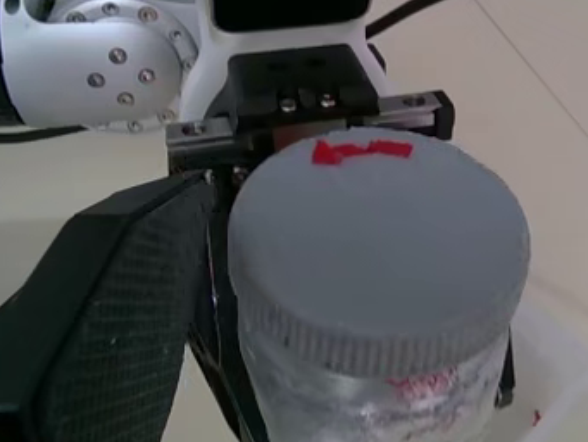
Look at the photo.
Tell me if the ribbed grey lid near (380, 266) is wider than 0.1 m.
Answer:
no
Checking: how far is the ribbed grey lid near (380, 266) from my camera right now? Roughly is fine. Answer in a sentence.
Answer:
The z-distance from the camera to the ribbed grey lid near (380, 266) is 0.10 m.
